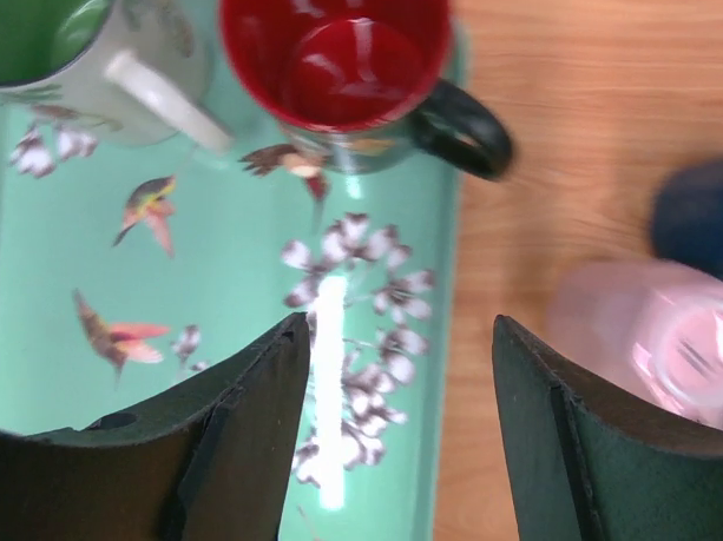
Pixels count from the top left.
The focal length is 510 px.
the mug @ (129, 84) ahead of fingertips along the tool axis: 14 cm
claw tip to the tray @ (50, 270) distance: 29 cm
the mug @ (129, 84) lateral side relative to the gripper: left
